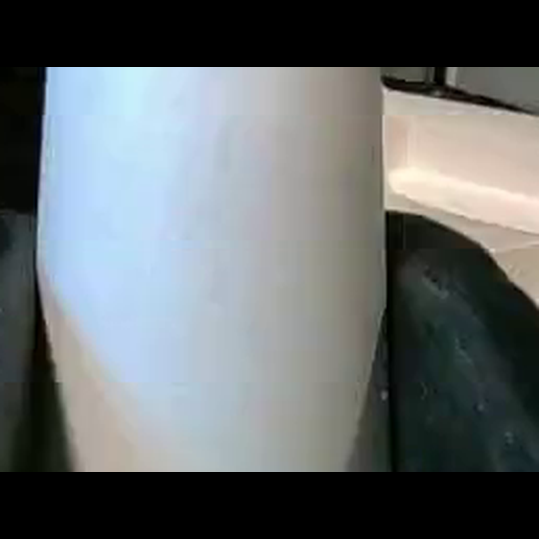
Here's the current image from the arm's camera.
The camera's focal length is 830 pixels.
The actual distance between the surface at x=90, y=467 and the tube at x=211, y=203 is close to 0.030 m.
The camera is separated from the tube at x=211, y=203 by 0.085 m.
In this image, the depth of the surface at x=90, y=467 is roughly 0.085 m.
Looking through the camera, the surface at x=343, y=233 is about 0.091 m away.
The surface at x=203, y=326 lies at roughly 0.084 m from the camera.
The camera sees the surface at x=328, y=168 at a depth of 0.090 m.
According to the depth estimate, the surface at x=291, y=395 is 0.086 m from the camera.
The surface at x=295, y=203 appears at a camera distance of 0.088 m.
